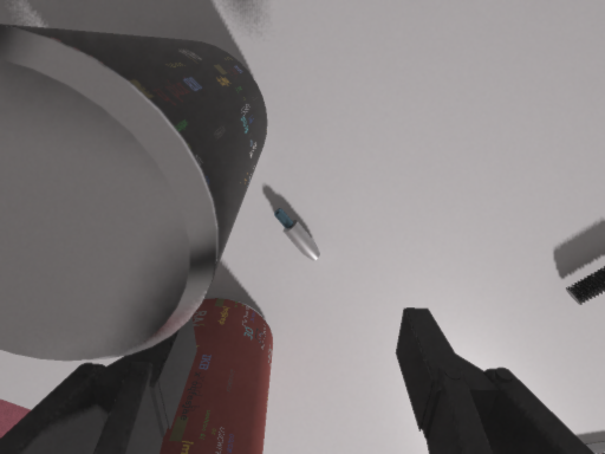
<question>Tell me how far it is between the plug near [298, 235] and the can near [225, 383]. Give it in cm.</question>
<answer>Roughly 7.8 cm</answer>
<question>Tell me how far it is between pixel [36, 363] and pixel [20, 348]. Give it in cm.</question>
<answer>Roughly 21.6 cm</answer>
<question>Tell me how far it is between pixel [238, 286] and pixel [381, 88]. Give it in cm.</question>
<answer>Roughly 13.3 cm</answer>
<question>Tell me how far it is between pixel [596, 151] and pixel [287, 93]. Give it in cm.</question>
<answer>Roughly 15.5 cm</answer>
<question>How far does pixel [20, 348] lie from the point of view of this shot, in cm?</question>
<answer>Roughly 7.4 cm</answer>
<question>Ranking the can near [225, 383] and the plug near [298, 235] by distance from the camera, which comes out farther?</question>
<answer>The plug</answer>
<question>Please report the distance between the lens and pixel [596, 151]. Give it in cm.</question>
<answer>Roughly 18.1 cm</answer>
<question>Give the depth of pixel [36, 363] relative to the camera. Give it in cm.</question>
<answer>Roughly 24.2 cm</answer>
